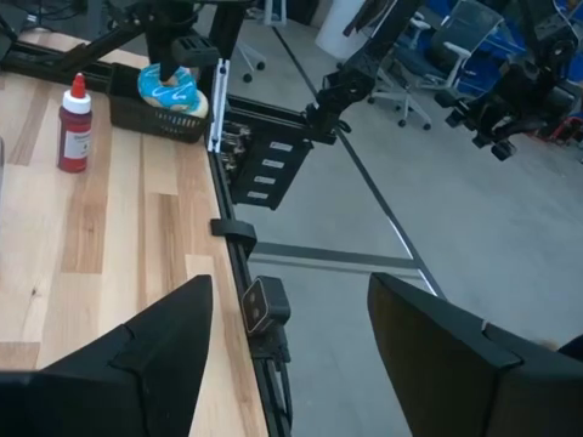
**Question:** Estimate depth: the spot at <369, 179>. (Unit: m) Reply in plain English.
**Answer:** The spot at <369, 179> has a depth from the camera of 2.74 meters.

**Question:** Hey, which is nearer the camera, the spot at <484, 407> or the spot at <262, 380>? Reply in plain English.
**Answer:** Between the spot at <484, 407> and the spot at <262, 380>, the one more in the foreground is the spot at <484, 407>.

**Question:** what depth is the spot at <247, 63> at
(Unit: m) Reply in plain English.
**Answer:** The z-distance from the camera to the spot at <247, 63> is 3.16 meters.

**Question:** the spot at <561, 244> further than 5 meters from cam
**Answer:** Nope.

**Question:** whats closer to the camera the spot at <180, 84> or the spot at <448, 296>
Reply in plain English.
**Answer:** Of the spot at <180, 84> and the spot at <448, 296>, the shallower in depth is the spot at <180, 84>.

**Question:** From the spot at <484, 407>, how far is the spot at <262, 380> (m)? Reply in plain English.
**Answer:** The spot at <484, 407> and the spot at <262, 380> are 0.34 meters apart.

